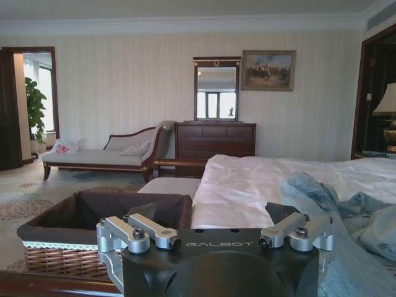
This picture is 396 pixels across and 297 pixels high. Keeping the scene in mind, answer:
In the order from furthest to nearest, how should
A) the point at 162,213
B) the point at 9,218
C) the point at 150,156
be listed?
1. the point at 150,156
2. the point at 9,218
3. the point at 162,213

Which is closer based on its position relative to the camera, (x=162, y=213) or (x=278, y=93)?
(x=162, y=213)

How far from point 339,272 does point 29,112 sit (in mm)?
5755

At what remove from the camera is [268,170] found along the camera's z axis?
4.999ft

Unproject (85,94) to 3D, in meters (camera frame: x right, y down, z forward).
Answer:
(-1.868, -0.932, 4.005)

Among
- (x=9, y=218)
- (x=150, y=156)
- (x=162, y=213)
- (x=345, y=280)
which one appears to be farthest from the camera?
(x=150, y=156)

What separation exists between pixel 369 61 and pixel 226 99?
7.016 feet

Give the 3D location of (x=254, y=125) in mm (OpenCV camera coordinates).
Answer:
(794, -373, 3468)

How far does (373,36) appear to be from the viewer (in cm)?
331.7

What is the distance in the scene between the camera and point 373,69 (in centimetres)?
351.5

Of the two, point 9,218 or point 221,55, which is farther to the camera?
point 221,55

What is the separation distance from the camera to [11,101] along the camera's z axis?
4009mm

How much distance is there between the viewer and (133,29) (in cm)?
383.4

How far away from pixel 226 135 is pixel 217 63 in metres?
1.173

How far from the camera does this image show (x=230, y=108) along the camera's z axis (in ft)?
12.762

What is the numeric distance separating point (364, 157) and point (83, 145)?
400.9 cm

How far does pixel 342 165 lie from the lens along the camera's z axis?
5.978 feet

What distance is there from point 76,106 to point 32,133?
1.649 meters

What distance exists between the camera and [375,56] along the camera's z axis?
345.6 cm

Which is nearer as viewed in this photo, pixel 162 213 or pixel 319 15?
pixel 162 213

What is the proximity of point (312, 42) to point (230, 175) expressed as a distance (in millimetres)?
3310

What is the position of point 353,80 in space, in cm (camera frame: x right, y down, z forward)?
(237.0, -108.8, 371.8)

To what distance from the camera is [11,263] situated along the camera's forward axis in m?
1.572
